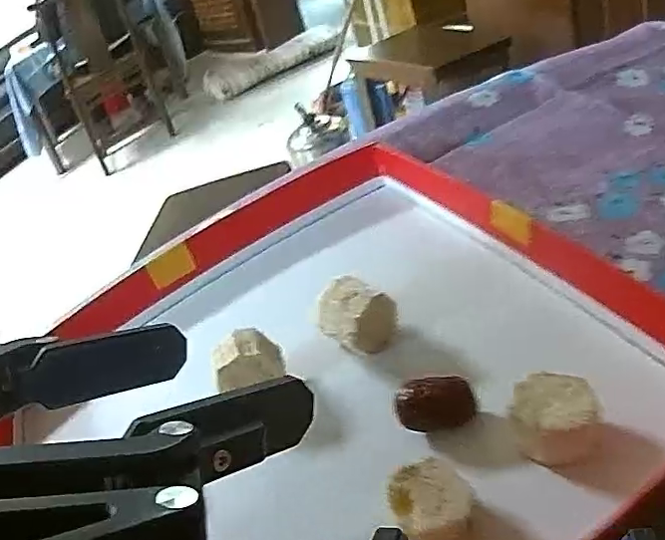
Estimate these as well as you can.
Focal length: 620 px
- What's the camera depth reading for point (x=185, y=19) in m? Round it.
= 4.2
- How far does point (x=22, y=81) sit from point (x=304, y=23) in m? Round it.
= 1.7
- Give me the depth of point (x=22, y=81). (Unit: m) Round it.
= 3.0
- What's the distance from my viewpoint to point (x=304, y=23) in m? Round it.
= 3.7
